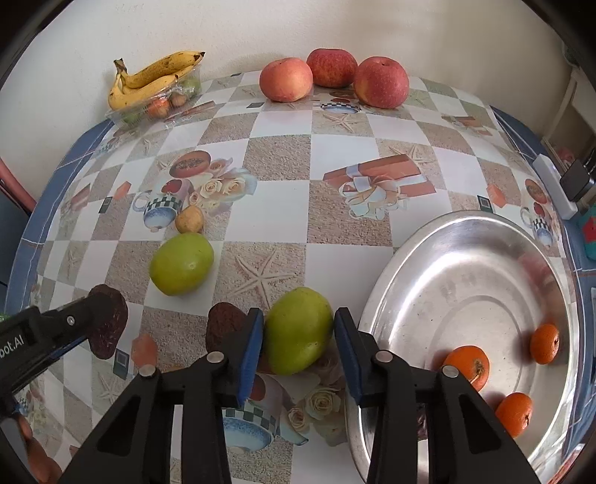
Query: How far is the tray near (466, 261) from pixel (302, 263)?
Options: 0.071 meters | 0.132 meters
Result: 0.132 meters
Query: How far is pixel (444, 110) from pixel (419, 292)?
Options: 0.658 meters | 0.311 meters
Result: 0.311 meters
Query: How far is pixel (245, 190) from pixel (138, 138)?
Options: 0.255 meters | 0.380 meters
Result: 0.255 meters
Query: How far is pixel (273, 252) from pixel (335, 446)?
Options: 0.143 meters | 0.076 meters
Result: 0.143 meters
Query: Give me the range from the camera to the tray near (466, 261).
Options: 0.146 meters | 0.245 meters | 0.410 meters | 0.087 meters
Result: 0.146 meters
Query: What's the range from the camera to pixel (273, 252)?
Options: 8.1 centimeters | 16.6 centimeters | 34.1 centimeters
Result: 16.6 centimeters
